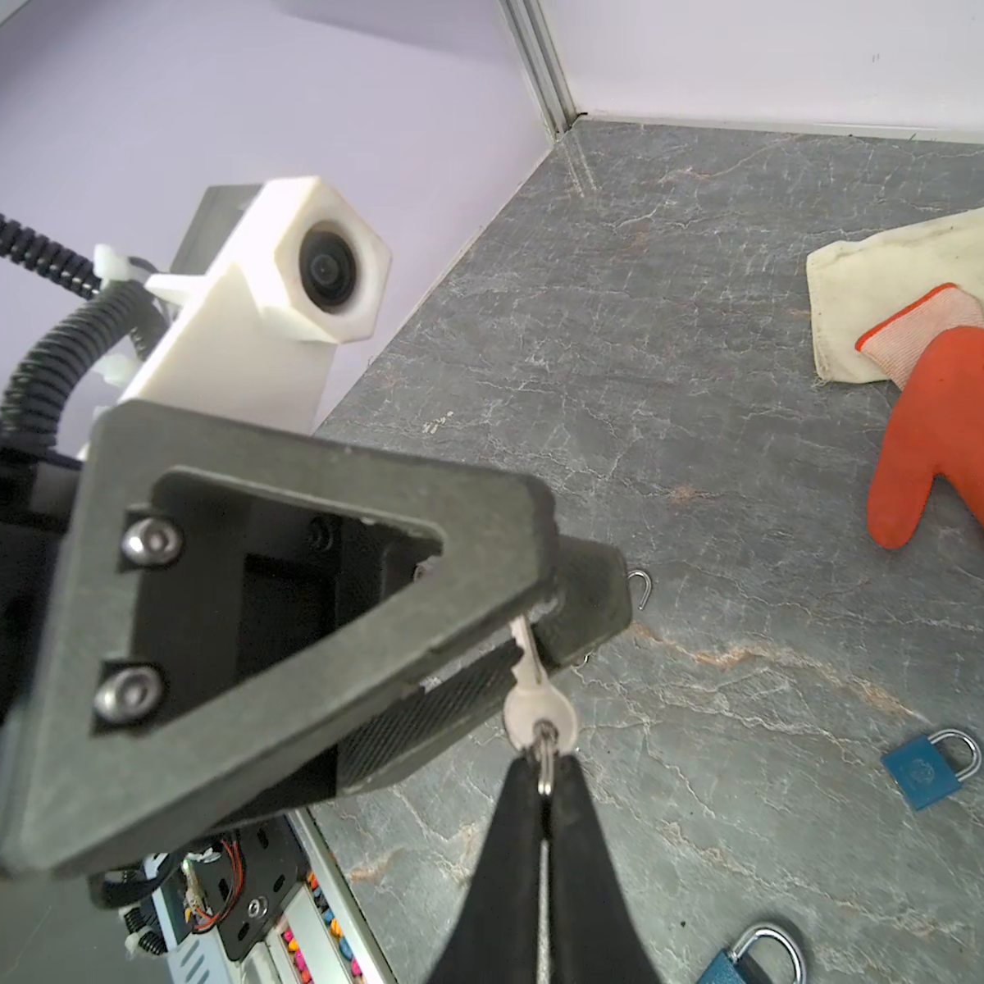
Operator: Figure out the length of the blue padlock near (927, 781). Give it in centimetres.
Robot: 4.5 centimetres
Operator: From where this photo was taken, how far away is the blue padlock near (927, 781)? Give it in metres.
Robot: 0.269 metres
